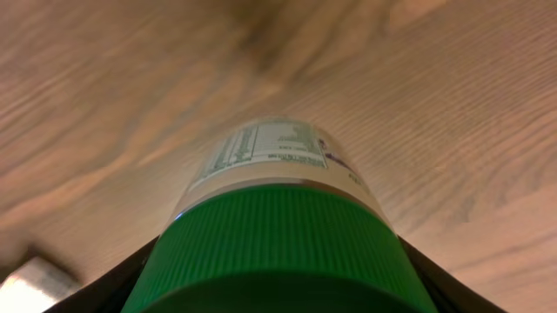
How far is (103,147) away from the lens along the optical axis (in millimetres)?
225

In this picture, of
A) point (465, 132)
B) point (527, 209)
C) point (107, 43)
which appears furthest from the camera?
point (527, 209)

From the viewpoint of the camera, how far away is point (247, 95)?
21.7 centimetres

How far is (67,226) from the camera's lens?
0.242 meters

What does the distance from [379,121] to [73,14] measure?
24.0 cm

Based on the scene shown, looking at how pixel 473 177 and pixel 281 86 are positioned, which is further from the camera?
pixel 473 177

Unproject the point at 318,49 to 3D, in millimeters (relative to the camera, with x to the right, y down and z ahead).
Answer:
(32, -79, 209)

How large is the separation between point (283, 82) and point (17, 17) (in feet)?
0.637

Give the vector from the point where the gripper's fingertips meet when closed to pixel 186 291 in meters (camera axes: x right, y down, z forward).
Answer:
(-0.013, -0.014, -0.052)

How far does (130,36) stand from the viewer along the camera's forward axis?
20.4 centimetres

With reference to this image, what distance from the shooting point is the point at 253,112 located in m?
0.220

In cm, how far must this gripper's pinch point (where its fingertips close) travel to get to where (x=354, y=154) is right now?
15.6

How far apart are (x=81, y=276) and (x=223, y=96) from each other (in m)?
0.212

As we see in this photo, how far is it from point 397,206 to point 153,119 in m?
0.215

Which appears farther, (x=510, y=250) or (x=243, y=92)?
(x=510, y=250)

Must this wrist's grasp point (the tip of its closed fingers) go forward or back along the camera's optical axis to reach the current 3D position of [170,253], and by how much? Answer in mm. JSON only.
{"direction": "back", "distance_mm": 42}

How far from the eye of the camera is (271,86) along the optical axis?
216mm

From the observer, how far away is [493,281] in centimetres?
26.8

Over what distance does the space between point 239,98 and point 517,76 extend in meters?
0.217

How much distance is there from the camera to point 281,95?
218 millimetres

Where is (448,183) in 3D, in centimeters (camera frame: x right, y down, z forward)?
(14.8, 2.4, 24.0)

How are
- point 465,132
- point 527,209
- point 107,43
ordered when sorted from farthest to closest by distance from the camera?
point 527,209
point 465,132
point 107,43

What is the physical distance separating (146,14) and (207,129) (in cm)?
9.3

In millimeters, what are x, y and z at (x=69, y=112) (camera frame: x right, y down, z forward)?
(-160, -33, 217)

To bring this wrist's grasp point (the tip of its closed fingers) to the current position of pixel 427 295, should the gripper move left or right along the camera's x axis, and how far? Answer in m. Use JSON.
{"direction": "right", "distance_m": 0.031}

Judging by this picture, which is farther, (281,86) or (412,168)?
(412,168)

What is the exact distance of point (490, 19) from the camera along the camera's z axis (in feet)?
0.679
